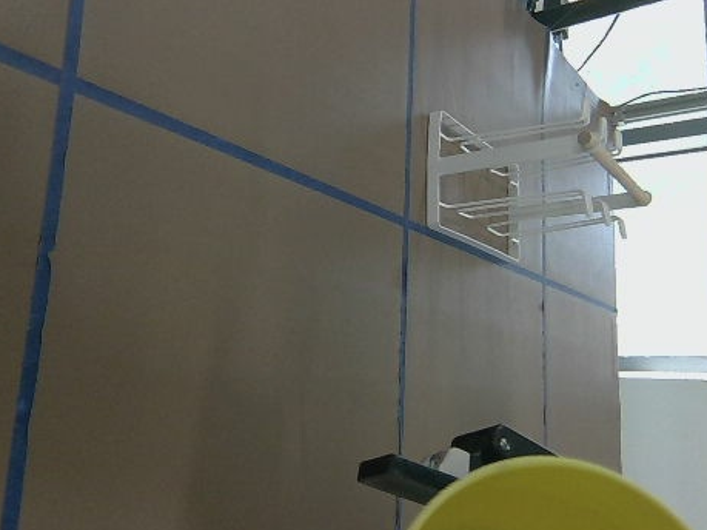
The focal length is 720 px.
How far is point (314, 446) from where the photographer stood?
0.58 metres

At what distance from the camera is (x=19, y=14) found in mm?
385

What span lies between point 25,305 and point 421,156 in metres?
0.48

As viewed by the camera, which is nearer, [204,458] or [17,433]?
[17,433]

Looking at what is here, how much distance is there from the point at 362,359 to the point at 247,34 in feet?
0.97

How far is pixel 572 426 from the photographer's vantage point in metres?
1.11

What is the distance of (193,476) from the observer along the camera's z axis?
0.47 metres

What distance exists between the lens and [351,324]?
0.64 meters

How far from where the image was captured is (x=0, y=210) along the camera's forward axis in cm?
37.0

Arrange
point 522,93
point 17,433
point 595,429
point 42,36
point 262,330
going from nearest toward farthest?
point 17,433 < point 42,36 < point 262,330 < point 522,93 < point 595,429

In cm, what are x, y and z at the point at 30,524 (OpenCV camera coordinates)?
(-17.0, 13.6, 37.4)

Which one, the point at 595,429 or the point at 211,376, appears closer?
the point at 211,376

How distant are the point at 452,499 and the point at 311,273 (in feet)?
1.25

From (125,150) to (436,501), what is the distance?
0.31 m

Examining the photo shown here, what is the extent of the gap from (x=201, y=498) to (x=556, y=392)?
2.363 ft

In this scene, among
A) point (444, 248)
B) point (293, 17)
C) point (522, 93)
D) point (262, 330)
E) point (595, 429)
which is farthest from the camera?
point (595, 429)

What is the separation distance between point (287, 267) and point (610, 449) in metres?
0.94

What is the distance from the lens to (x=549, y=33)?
1151 mm

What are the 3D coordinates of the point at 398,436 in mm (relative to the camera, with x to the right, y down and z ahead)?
(42, 164, 689)

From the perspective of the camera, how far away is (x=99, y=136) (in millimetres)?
425

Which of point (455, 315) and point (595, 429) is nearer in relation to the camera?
point (455, 315)

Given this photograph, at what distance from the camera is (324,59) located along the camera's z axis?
625 mm

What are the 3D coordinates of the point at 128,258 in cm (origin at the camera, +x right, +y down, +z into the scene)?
(-13.8, -0.4, 43.7)
